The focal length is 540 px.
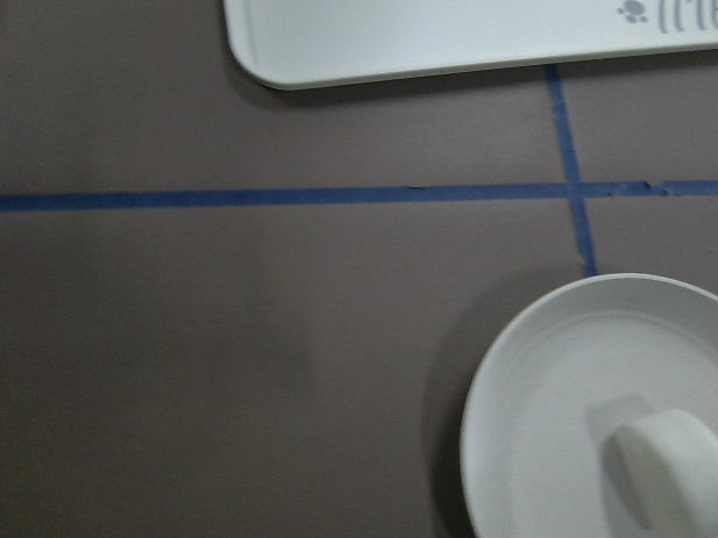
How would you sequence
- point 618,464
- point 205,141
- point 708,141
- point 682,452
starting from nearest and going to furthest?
1. point 682,452
2. point 618,464
3. point 205,141
4. point 708,141

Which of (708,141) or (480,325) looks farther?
(708,141)

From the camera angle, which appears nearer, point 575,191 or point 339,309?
point 339,309

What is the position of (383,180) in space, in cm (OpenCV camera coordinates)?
(1.5, -5.3, 32.6)

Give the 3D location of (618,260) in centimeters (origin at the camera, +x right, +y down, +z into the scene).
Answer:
(15.6, -0.5, 32.5)

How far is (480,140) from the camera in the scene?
33.7 centimetres

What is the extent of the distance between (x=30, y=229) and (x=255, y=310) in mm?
134

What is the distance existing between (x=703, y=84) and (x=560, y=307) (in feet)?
0.645

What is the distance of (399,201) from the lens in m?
0.324

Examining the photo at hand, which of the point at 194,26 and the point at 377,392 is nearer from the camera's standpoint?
the point at 377,392

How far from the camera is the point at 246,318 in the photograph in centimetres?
30.1

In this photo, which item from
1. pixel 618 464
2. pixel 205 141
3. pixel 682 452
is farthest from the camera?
pixel 205 141

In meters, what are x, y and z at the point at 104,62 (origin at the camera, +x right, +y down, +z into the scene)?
(-0.155, -0.126, 0.331)

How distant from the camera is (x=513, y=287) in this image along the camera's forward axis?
0.317 metres

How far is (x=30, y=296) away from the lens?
0.295 metres

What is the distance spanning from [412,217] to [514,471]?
15.2cm

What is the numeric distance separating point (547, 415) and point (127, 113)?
0.981 ft

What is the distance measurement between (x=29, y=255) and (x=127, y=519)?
0.499 ft

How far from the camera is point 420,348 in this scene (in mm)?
305

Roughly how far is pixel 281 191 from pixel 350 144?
52 mm

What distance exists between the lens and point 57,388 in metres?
0.285

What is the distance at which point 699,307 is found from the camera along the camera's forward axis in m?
0.301

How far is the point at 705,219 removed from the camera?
1.099 ft
